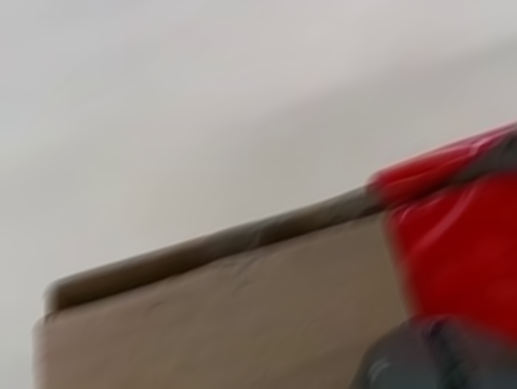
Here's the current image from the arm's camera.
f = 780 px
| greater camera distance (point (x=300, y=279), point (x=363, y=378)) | point (x=300, y=279) |
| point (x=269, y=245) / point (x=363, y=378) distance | 5.6 cm |
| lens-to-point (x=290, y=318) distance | 10.9 cm |
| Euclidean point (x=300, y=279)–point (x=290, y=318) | 0.7 cm |
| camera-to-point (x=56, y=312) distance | 13.6 cm |
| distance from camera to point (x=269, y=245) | 13.0 cm |
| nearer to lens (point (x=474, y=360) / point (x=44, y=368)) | point (x=474, y=360) |
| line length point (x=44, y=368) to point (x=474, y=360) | 6.6 cm |
